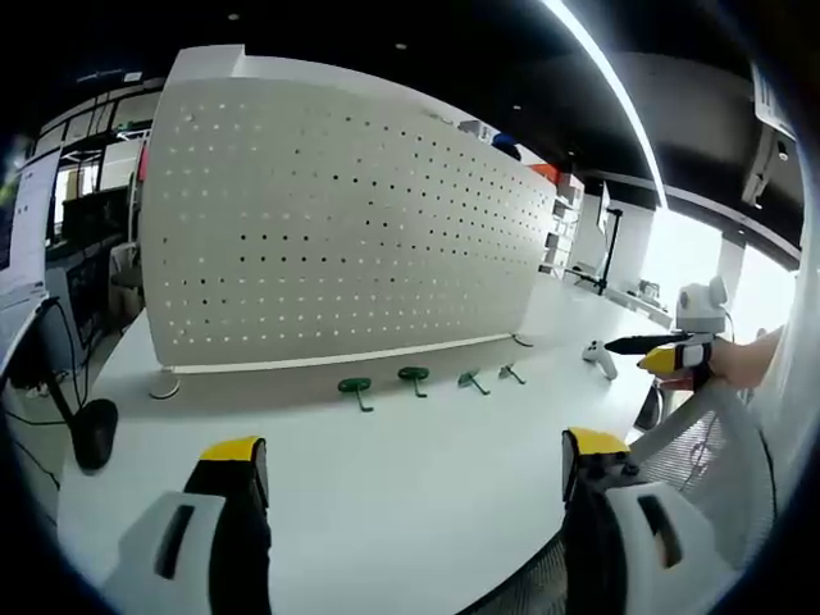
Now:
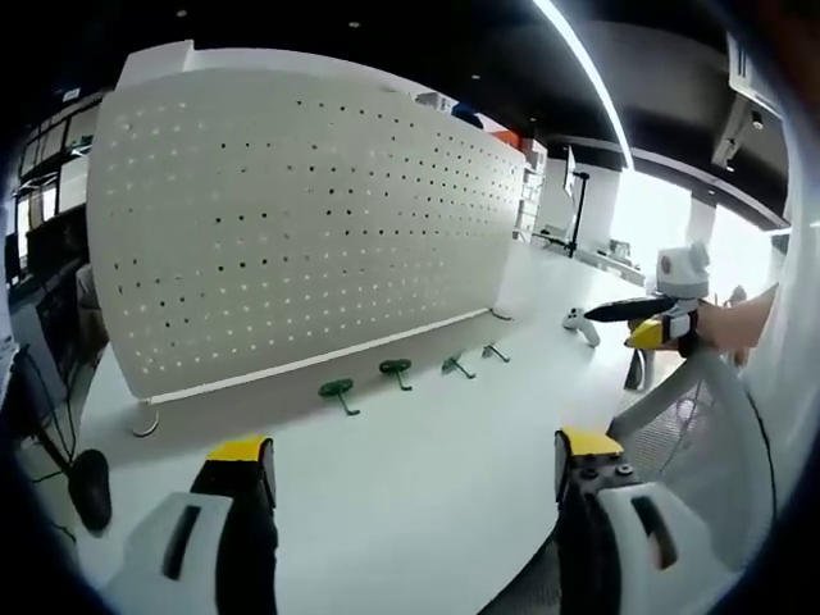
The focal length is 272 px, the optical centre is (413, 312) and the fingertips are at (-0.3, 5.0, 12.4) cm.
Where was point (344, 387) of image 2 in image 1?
[362, 385]
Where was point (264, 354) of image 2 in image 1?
[291, 345]
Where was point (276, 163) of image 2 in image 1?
[322, 171]
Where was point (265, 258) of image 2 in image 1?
[305, 256]
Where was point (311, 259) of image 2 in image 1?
[347, 263]
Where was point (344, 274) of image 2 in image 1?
[375, 282]
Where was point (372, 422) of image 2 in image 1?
[385, 421]
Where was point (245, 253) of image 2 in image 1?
[286, 248]
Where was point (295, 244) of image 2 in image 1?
[333, 247]
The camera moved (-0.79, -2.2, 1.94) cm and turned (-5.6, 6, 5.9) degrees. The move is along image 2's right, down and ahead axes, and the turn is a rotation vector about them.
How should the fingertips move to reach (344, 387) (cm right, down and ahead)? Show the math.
Same point in image 1: (362, 385)
Lens distortion: small
With the camera's turn undone = (362, 385) rotated by (5.6, -6, -5.9) degrees = (340, 365)
Parallax in y = 365 - 387 = -22 px
Pixels from centre = 365 - 312 = 53 px
Depth = (focal length × move down - pixels from centre × move ahead) / parallax = (272 × (-2.2) - 53 × 1.94) / (-22) = (-598.4 - 102.82) / (-22) = -701.22 / (-22) = 31.9 cm
Right of the camera ≈ -8.5 cm
Down from the camera ≈ 9.1 cm
Offset = (right, down, depth) - fingertips = (-8.5, 9.1, 31.9) - (-0.3, 5.0, 12.4) = (-8.2, 4.1, 19.5) cm
Would the fingertips close on that exact spot? no
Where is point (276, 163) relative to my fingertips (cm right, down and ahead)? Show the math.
Same point in image 1: (322, 171)
Lens distortion: too large to triangulate
Estimated depth ≈ 22.5 cm
Right of the camera ≈ -14.3 cm
Down from the camera ≈ -15.6 cm
Offset = (right, down, depth) - fingertips = (-14.3, -15.6, 22.5) - (-0.3, 5.0, 12.4) = (-14.0, -20.6, 10.1) cm
Would the fingertips close on that exact spot? no
